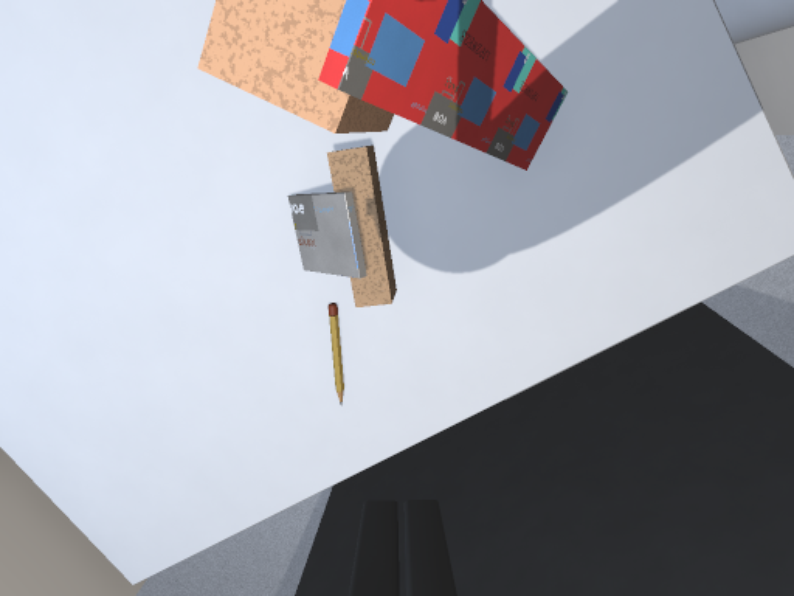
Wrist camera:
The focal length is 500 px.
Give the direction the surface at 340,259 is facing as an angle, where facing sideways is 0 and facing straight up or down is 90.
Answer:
About 50°
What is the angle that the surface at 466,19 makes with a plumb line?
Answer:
About 29°
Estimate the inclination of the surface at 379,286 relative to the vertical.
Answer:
About 89°
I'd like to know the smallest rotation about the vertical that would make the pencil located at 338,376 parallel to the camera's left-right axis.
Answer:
About 88°
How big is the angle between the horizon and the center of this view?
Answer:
About 70°
